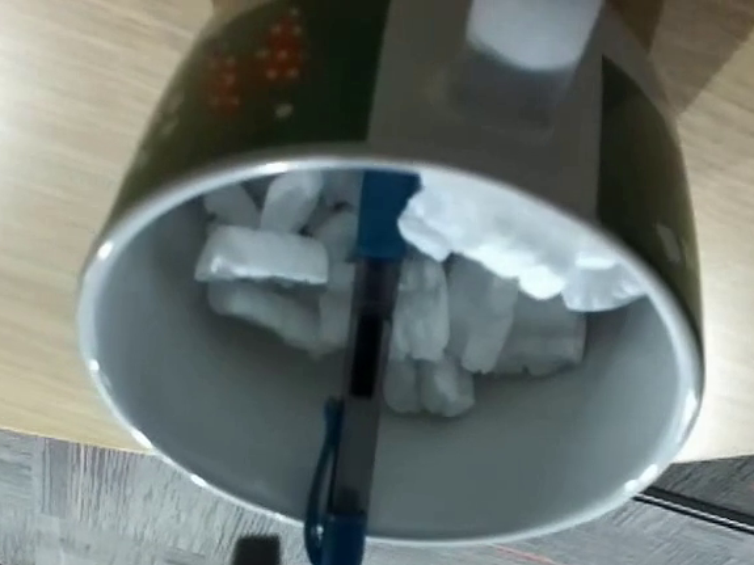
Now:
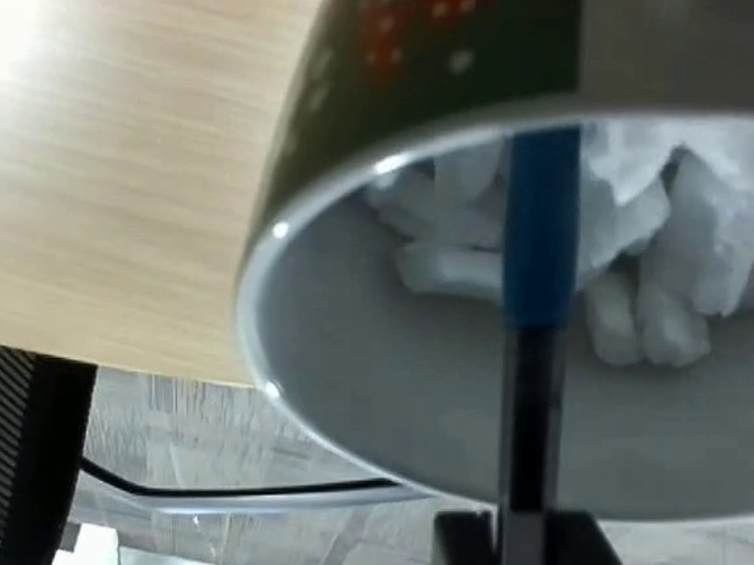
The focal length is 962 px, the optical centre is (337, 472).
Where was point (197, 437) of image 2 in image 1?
[89, 544]
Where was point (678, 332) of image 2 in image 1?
[448, 385]
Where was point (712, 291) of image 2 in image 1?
[476, 352]
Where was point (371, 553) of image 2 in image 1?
out of view
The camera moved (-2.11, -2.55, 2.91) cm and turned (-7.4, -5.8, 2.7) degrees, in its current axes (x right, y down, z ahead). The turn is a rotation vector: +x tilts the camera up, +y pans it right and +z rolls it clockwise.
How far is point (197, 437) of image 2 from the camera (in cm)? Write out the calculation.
Same point in image 1: (89, 544)
Lens distortion: small
Without the rotation = (89, 544) rotated by (7.4, 5.8, -2.7) degrees = (192, 428)
Shift in y = 428 - 437 = -9 px, too small to triangulate
Depth by eye ≈ 257.3 cm
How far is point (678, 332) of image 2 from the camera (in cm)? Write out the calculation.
Same point in image 1: (448, 385)
Lens distortion: small
Without the rotation = (448, 385) rotated by (7.4, 5.8, -2.7) degrees = (544, 247)
Shift in x = 544 - 678 = -134 px
Pixels from centre = 544 - 337 = 207 px
Depth = (focal length * move right - pixels from centre * move ahead) / shift = (962 * (-2.11) - 207 * 2.91) / (-134) = (-2029.82 - 602.37) / (-134) = -2632.19 / (-134) = 19.6 cm
